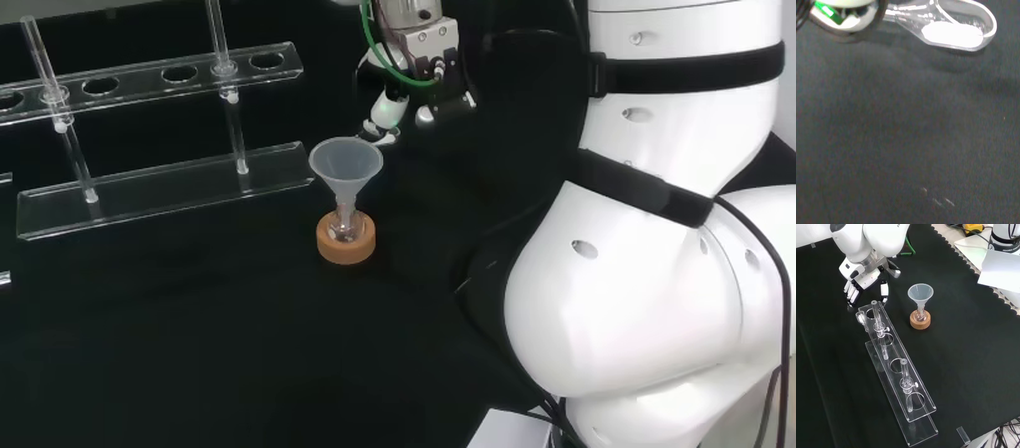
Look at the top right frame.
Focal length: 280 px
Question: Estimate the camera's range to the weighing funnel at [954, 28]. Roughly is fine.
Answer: about 21 cm

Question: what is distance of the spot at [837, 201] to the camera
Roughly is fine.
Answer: about 15 cm

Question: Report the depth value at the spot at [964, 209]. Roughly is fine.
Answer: about 15 cm

